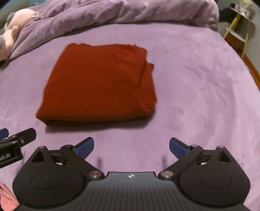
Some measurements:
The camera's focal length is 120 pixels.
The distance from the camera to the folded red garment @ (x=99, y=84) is 21.0 cm.
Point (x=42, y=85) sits 29.5 cm from the camera.
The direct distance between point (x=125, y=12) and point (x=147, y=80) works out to 44.2 cm.
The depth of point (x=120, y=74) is 21.4 cm.
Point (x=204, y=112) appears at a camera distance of 21.9 cm.
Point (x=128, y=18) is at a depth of 44.7 cm.
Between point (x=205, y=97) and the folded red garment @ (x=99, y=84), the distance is 22.9 cm.
